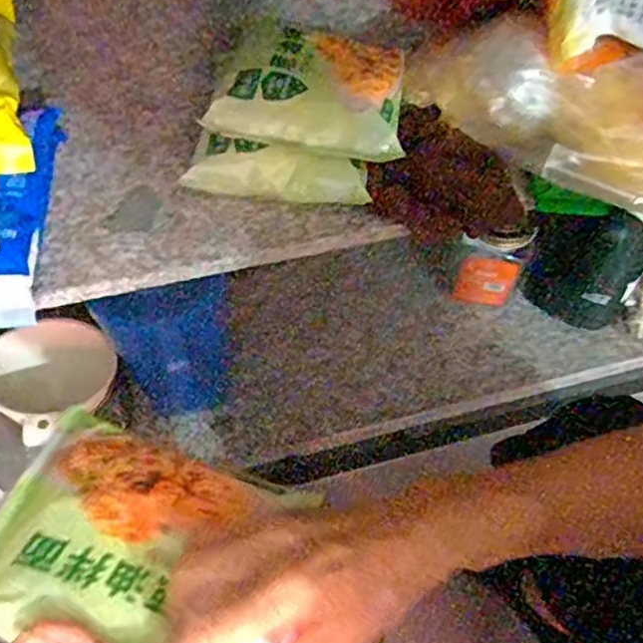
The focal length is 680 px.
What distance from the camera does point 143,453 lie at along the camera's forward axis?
37.8 cm

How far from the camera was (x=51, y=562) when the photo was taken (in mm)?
321

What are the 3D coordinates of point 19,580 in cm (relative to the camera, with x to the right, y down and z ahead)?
(-13.8, 11.9, 31.1)

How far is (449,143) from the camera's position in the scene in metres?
0.467

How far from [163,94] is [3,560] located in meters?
0.380

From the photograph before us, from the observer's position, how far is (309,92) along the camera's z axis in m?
0.457

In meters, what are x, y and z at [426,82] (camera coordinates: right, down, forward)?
(0.075, -0.169, 0.485)

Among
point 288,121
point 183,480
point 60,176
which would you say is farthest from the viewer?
point 60,176

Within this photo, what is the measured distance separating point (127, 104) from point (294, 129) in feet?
0.584

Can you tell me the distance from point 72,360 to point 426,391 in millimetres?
407

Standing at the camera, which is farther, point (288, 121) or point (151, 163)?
point (151, 163)

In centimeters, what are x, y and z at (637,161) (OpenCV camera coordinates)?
(21.6, -10.8, 45.7)

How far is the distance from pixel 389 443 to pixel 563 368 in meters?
0.247

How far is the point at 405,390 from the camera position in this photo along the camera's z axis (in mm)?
818

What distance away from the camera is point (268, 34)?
0.600 m

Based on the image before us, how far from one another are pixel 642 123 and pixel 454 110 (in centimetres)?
12.9

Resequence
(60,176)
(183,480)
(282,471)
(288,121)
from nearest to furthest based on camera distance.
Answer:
(183,480), (288,121), (60,176), (282,471)

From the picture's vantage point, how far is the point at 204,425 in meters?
0.766

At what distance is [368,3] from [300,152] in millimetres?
242

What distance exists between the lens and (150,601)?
12.84 inches

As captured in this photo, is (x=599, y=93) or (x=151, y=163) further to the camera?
(x=151, y=163)

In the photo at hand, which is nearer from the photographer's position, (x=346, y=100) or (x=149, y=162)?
(x=346, y=100)

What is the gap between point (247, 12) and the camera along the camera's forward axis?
613 millimetres
